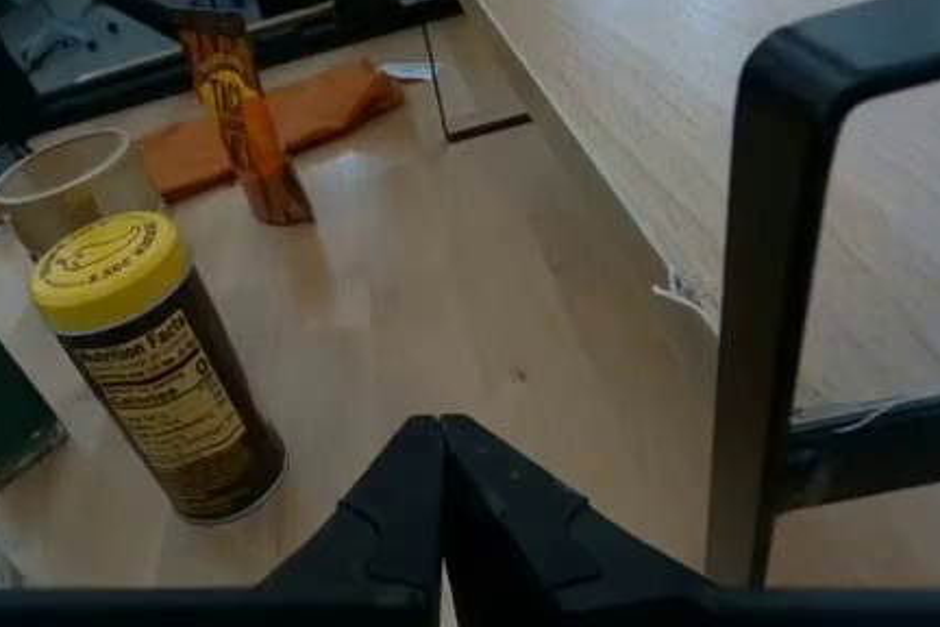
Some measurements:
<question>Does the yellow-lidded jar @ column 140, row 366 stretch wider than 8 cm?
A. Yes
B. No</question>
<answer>B</answer>
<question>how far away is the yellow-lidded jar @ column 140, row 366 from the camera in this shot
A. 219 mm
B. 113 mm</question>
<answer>A</answer>
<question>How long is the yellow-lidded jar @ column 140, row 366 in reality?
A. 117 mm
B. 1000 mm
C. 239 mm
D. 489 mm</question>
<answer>A</answer>
